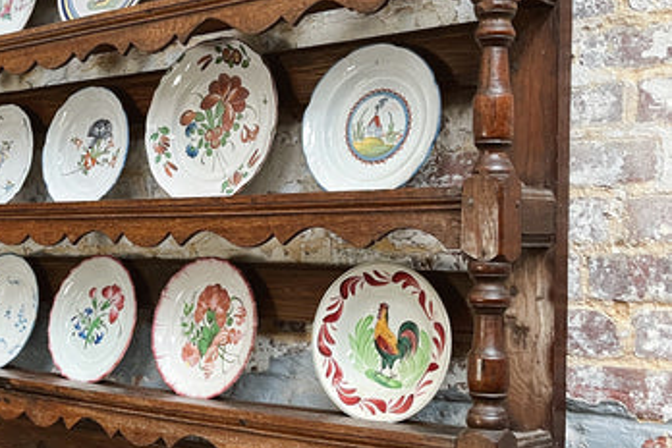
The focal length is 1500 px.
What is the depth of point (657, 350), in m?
1.905
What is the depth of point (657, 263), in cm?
190.8
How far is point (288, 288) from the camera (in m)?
2.249
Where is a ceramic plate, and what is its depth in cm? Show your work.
Pixel: (381, 342)
Edges: (379, 265), (383, 420)
Size in pixels = √((383 - 379)² + (420 - 265)²) = 155 px
Actual size ≈ 21.3 cm
Distance = focal length × actual size / size in pixels = 1500 × 21.3 / 155 = 206.1 cm
